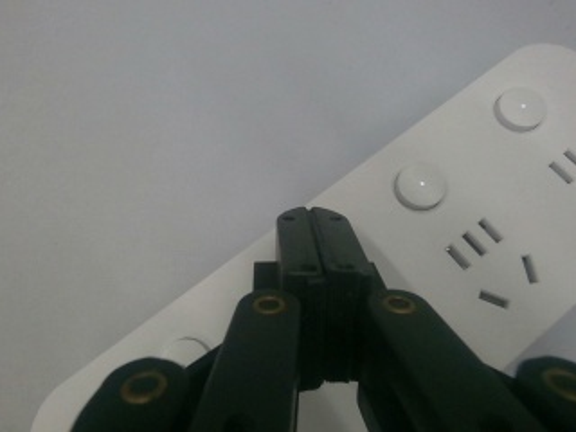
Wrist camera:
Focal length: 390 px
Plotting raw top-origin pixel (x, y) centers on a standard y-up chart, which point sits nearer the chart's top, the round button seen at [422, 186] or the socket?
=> the socket
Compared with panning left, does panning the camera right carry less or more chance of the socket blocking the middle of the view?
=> more
